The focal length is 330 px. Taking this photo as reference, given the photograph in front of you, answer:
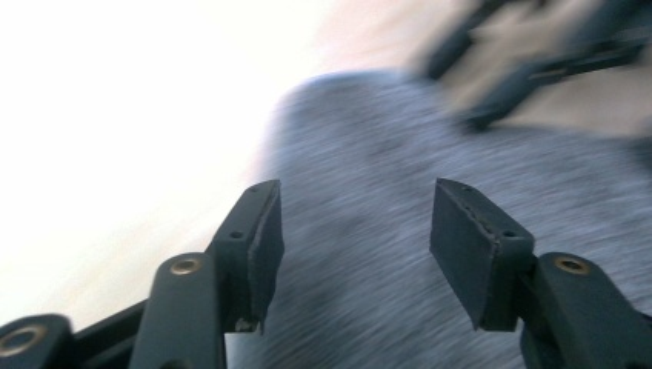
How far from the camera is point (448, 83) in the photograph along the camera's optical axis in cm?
19.5

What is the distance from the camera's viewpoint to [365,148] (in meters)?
0.155

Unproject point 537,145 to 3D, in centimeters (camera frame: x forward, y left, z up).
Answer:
(15.6, -10.0, 1.8)

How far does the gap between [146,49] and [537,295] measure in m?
0.231

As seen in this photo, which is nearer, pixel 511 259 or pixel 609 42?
pixel 511 259

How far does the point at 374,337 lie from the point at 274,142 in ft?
0.332

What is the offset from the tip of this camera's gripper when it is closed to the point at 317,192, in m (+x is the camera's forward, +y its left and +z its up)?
(0.025, 0.014, 0.003)

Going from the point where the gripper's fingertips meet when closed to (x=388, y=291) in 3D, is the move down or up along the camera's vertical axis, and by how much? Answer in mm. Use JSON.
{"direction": "down", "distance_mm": 29}

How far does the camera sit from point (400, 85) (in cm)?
17.7

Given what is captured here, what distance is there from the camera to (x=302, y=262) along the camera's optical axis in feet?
0.384

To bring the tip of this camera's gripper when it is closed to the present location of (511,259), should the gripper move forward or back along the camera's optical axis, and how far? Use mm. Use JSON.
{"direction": "back", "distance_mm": 46}

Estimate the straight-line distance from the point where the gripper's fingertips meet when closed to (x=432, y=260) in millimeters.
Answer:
36

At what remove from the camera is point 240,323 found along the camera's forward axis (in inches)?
2.81

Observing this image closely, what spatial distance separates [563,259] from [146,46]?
9.22 inches

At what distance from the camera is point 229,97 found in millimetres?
185

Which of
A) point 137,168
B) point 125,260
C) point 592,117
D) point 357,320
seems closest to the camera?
point 357,320

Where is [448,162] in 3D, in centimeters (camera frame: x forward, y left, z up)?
(15.2, -5.7, 1.0)

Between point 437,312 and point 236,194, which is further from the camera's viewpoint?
point 236,194

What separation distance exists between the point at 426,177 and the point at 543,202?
0.047m

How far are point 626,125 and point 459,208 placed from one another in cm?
16.9

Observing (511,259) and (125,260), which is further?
(125,260)

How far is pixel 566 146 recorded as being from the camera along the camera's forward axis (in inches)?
6.03

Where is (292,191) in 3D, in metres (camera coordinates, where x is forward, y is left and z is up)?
(0.137, 0.013, -0.003)

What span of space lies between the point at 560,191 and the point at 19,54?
0.981 ft

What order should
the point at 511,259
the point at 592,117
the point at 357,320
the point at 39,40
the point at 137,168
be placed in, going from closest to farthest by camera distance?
the point at 511,259 → the point at 357,320 → the point at 137,168 → the point at 592,117 → the point at 39,40

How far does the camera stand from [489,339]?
9.9cm

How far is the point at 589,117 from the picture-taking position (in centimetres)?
18.4
